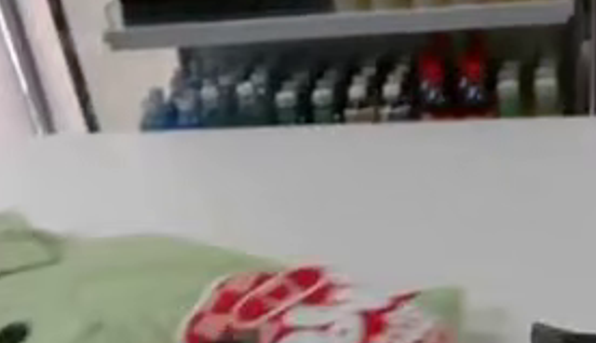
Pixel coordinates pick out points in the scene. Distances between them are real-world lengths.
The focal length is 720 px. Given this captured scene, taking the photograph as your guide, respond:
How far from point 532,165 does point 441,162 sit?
2.31 inches

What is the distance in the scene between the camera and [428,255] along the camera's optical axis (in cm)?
35.2

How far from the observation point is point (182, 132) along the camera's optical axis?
0.593 m

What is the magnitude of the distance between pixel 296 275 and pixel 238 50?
142.3cm

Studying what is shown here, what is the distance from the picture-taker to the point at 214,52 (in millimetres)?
1740

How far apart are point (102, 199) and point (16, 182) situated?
0.091 m

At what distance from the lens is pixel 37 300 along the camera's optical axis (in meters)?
0.363

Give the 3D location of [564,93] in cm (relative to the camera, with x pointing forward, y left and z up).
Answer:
(128.4, -49.4, 14.6)

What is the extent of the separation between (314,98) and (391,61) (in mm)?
231

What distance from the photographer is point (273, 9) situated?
1389 mm

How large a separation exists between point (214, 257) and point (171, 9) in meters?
1.162

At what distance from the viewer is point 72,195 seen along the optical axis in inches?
19.68

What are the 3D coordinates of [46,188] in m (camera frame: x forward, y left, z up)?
(0.520, 0.168, -0.013)

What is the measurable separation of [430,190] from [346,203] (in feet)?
0.166

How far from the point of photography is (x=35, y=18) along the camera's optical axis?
7.738 ft

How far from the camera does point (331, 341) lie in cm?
27.9

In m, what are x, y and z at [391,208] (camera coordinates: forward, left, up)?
(0.409, -0.055, -0.021)

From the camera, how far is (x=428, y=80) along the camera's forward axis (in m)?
1.357
